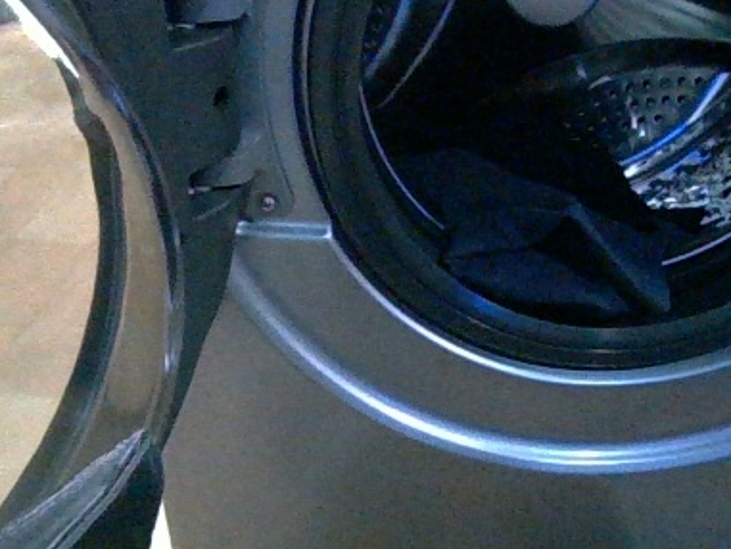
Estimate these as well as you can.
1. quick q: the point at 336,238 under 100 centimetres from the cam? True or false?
true
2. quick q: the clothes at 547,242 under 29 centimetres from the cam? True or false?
false
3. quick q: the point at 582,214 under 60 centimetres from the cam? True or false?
true
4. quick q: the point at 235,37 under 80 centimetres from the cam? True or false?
true
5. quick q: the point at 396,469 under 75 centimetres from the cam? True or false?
true
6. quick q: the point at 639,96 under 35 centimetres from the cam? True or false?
false
